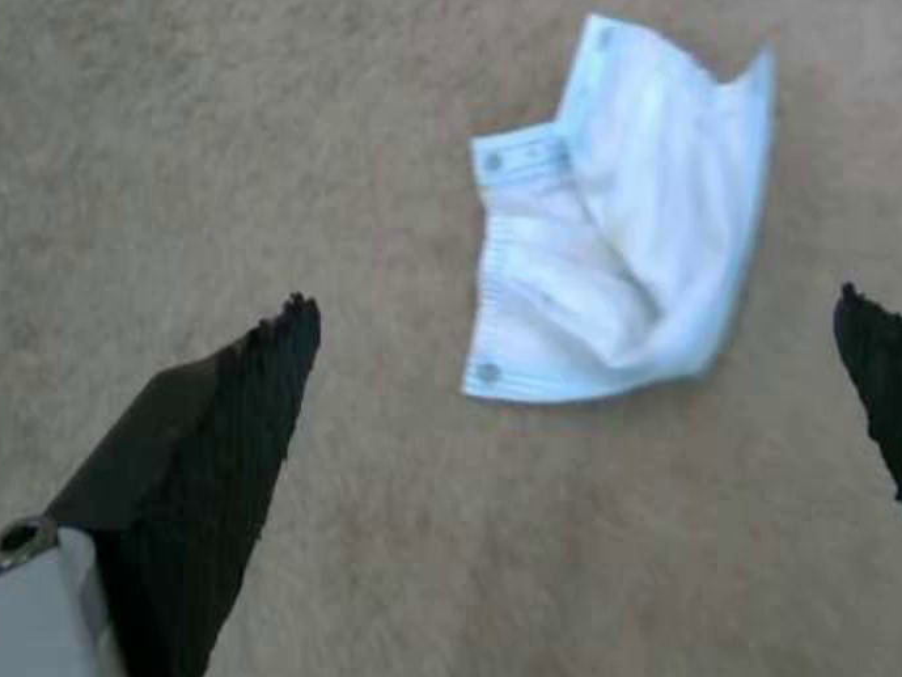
Does the crumpled white tissue at (622,231) stretch wider than 200 mm?
Answer: Nope
What's the camera's distance to the crumpled white tissue at (622,231)?
Answer: Roughly 222 mm
